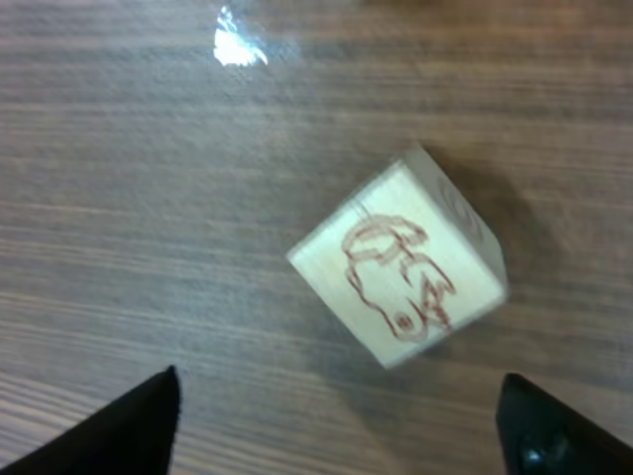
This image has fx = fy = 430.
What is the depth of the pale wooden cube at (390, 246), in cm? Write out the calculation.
Physical size ~ 3.1 cm
Edge pixels: (351, 198), (457, 327)
Size in pixels = sqrt((457 - 351)**2 + (327 - 198)**2) = 167 px
Distance = focal length * physical size / size in pixels = 430 * 3.1 / 167 = 8.0 cm
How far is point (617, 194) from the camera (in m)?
0.092
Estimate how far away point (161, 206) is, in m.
0.124
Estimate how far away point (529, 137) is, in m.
0.093
